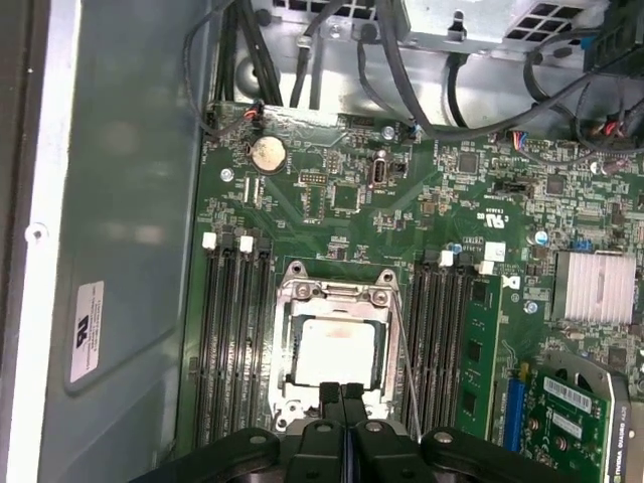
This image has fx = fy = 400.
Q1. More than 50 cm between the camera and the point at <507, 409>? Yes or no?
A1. no

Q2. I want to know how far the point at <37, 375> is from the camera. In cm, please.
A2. 8.9 cm

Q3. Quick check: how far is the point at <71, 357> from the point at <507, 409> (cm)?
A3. 24.1 cm

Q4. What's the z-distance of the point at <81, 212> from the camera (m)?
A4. 0.115 m

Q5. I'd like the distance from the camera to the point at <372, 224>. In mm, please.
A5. 243 mm

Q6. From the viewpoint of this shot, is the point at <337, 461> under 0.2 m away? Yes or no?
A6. yes

